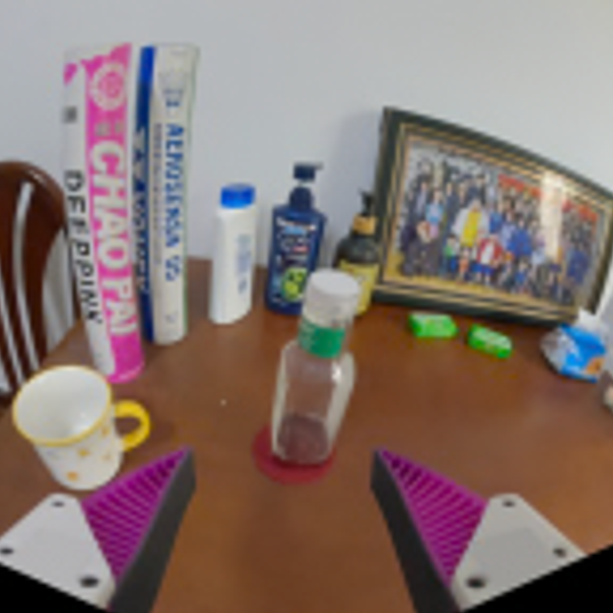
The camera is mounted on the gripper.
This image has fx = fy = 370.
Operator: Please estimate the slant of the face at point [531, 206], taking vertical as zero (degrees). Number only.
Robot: 9
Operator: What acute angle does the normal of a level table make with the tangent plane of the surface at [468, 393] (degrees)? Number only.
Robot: 90
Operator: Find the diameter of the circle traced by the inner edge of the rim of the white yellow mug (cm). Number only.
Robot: 8.6
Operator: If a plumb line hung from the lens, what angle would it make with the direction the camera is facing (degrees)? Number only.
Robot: 59
